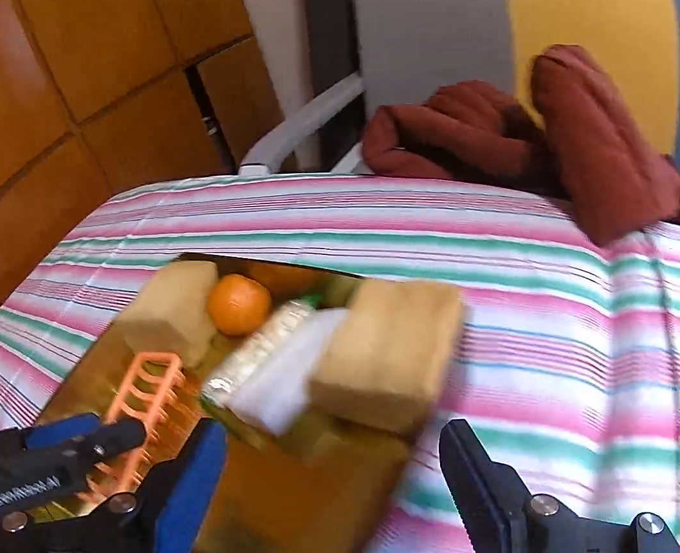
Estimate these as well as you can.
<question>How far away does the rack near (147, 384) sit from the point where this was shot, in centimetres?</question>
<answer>Looks like 28.0 cm.</answer>
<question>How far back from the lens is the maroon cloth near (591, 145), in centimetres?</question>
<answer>30.2 cm or so.</answer>
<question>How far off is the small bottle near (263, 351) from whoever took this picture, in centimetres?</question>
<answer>Maybe 25.3 cm.</answer>
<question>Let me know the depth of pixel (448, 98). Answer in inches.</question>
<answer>Pixel (448, 98) sits about 18.8 in away.</answer>
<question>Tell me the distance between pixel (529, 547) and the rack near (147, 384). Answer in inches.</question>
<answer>Close to 11.6 in.</answer>
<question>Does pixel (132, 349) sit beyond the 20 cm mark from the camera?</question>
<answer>yes</answer>
